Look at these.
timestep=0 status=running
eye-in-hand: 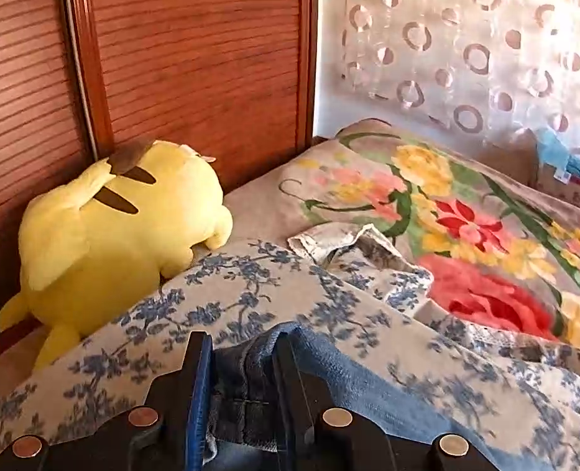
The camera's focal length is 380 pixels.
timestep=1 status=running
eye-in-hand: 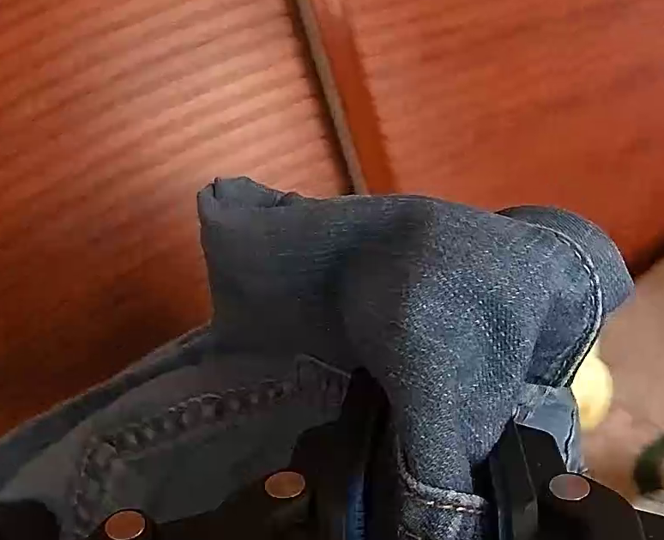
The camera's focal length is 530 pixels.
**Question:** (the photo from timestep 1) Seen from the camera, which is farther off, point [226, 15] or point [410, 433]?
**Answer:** point [226, 15]

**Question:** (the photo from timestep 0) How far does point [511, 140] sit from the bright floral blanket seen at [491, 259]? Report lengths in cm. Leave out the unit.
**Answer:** 111.9

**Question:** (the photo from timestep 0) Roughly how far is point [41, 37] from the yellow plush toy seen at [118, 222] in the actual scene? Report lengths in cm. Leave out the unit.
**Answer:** 33.3

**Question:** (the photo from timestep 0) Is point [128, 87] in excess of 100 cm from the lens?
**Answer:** No

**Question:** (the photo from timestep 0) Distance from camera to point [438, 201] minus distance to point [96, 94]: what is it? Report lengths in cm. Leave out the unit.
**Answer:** 19.0

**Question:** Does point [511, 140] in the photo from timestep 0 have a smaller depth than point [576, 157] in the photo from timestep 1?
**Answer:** No

